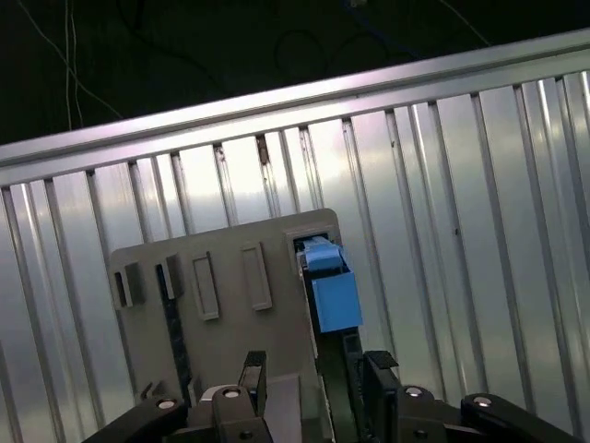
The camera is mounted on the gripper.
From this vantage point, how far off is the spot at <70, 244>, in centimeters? Roughly 33.5 centimeters
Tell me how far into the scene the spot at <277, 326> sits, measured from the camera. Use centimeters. Roughly 32.8 centimeters
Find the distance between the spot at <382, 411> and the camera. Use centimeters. Roughly 12.4 centimeters
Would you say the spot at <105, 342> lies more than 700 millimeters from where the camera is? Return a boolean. False
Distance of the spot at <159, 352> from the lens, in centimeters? Roughly 33.0 centimeters
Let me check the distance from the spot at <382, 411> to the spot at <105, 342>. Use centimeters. Roughly 29.9 centimeters
